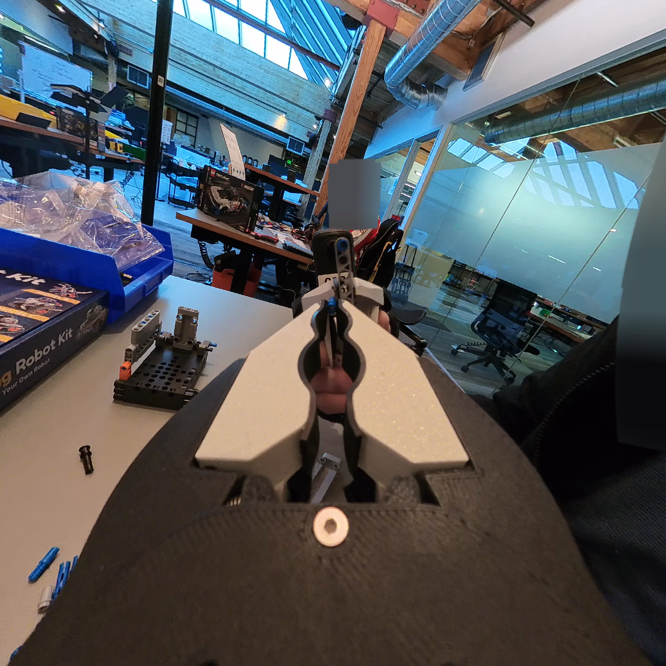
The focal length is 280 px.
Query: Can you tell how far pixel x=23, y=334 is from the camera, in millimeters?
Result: About 246 mm
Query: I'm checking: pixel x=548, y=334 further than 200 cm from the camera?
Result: Yes
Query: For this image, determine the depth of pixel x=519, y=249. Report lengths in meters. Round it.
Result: About 2.19 m
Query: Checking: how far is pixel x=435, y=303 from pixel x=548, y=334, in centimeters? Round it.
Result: About 133 cm
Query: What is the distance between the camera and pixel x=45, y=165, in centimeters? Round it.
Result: About 238 cm
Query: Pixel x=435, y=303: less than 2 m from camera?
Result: No
